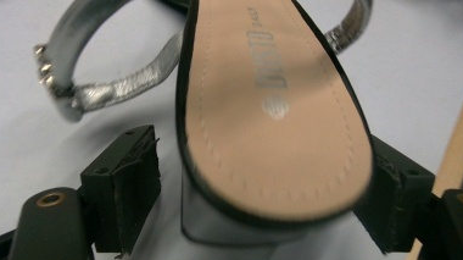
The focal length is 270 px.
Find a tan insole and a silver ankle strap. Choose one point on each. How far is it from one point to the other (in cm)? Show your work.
Tan insole: pixel (280, 149), depth ≈ 6.4 cm
Silver ankle strap: pixel (79, 99), depth ≈ 9.8 cm
Gap across the image ≈ 7.1 cm
Depth gap = 9.8 - 6.4 = 3.4 cm
Distance = sqrt(gap across the image^2 + depth gap^2) = sqrt(7.1^2 + 3.4^2) = 7.9 cm
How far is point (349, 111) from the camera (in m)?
0.074
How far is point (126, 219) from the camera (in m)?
0.073
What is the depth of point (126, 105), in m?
0.123
